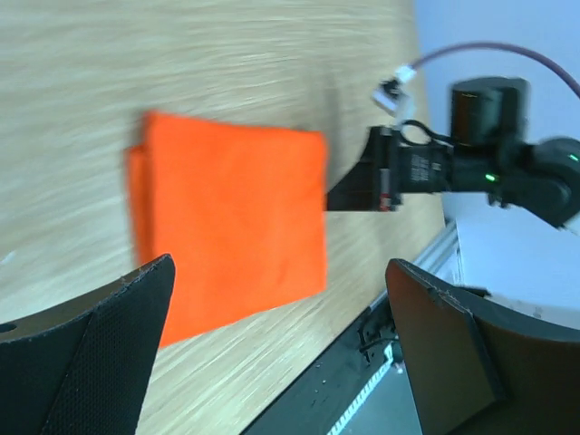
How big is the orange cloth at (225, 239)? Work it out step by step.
Physical span: about 19.4 cm
Endpoints: (225, 323), (227, 123)
Span in the image = sqrt((227 - 225)^2 + (323 - 123)^2) = 200 px
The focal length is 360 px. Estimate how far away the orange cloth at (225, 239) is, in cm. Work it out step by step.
Depth = focal length * physical span / span in the image = 360 * 19.4 / 200 = 34.9 cm
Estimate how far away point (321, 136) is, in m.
0.44
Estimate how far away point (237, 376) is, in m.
0.38
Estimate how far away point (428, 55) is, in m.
0.68
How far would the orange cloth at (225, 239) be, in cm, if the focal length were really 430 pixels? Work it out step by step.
Depth = focal length * physical span / span in the image = 430 * 19.4 / 200 = 41.7 cm
